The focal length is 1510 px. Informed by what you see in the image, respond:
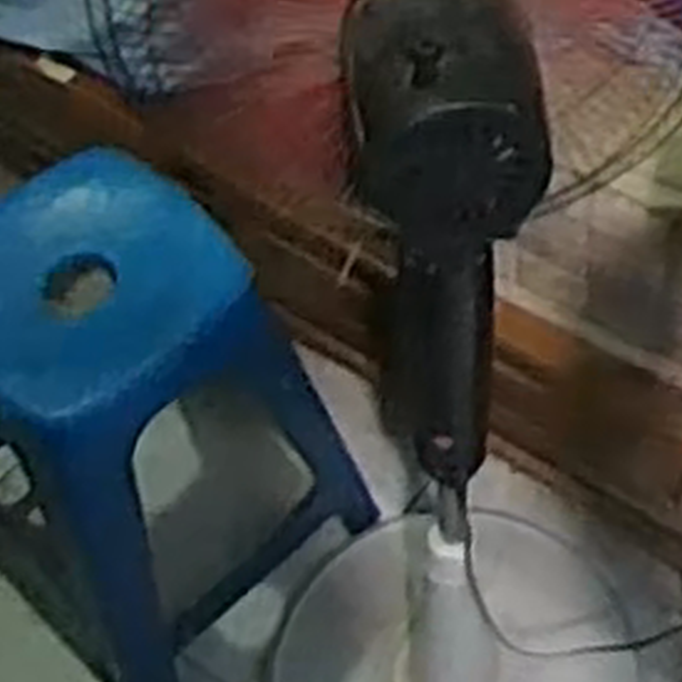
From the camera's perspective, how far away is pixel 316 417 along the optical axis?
1.63 metres

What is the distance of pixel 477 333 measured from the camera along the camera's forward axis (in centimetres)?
102.8

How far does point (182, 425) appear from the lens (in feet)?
5.41

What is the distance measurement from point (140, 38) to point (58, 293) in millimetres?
267

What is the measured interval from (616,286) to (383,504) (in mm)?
479

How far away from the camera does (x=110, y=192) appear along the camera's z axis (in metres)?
1.36

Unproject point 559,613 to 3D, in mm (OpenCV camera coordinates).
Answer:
(223, 277, 1546)

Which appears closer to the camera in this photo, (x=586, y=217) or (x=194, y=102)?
(x=586, y=217)

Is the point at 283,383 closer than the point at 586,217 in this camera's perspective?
No

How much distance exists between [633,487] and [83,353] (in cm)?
51.5

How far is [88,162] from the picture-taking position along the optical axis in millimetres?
1366

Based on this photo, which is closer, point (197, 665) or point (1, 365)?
point (1, 365)

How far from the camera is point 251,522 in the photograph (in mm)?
1634

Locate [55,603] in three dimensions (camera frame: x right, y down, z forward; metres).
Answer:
(-0.302, 0.278, 1.671)

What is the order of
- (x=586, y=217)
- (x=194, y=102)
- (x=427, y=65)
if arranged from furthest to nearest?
1. (x=194, y=102)
2. (x=586, y=217)
3. (x=427, y=65)

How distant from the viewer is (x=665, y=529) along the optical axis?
54.51 inches

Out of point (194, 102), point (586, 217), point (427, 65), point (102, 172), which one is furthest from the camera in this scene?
point (194, 102)

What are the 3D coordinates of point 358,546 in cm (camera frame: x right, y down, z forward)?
(2.0, 21.9, 163.7)

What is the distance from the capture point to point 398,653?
1.57m

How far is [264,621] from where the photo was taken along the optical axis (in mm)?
1624

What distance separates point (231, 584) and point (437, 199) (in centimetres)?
83.8

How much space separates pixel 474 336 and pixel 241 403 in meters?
0.65

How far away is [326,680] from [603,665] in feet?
0.94
